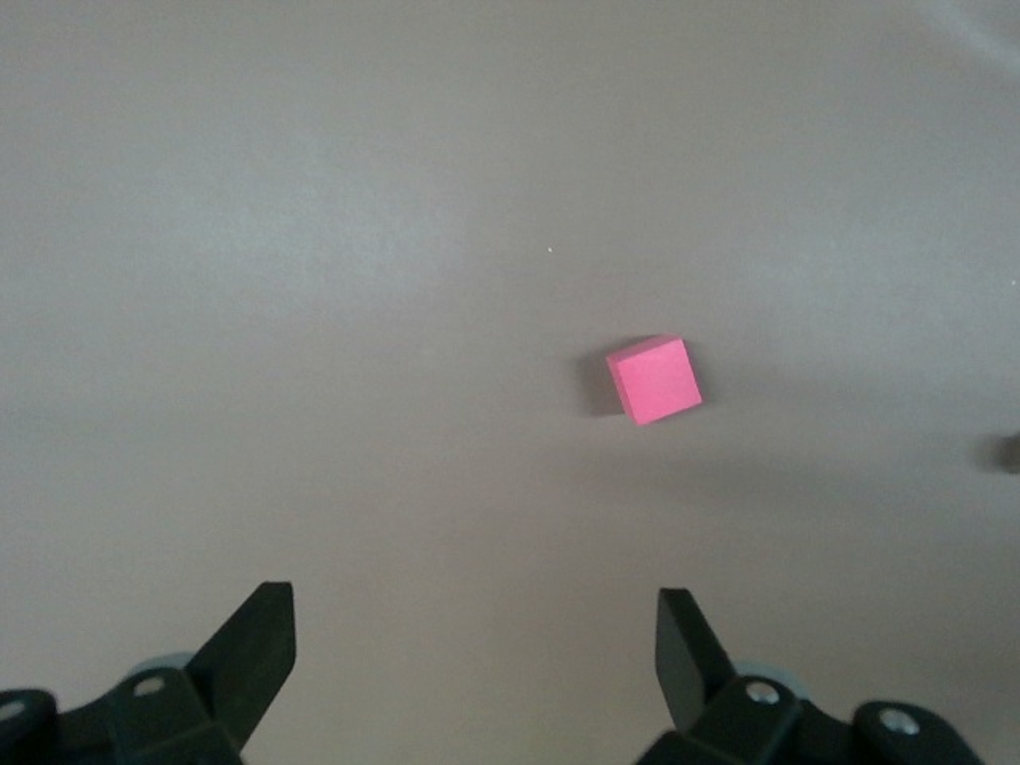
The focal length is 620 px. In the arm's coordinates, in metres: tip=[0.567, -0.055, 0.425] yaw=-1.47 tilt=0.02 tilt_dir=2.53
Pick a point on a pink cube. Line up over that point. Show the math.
Pink cube: pixel (654, 375)
Where the gripper would land: (510, 408)
Offset right in the picture ≈ 0.125 m
Offset up in the picture ≈ 0.035 m
Picture right, in the arm's axes = (cos(yaw), sin(yaw)) = (cos(-1.47), sin(-1.47)) = (0.101, -0.995)
Picture up, in the arm's axes = (-sin(yaw), cos(yaw)) = (0.995, 0.101)
Move = offset right × picture right + offset up × picture up = 0.125 × (0.101, -0.995) + 0.035 × (0.995, 0.101) = (0.047, -0.121) m
Target = tip + move = (0.567, -0.055) + (0.047, -0.121) = (0.614, -0.176) m
Length of the move = √(0.047² + (-0.121)²) = 0.130 m
Lined up to begin with (within 0.02 m)? 0.130 ≥ 0.02, so no
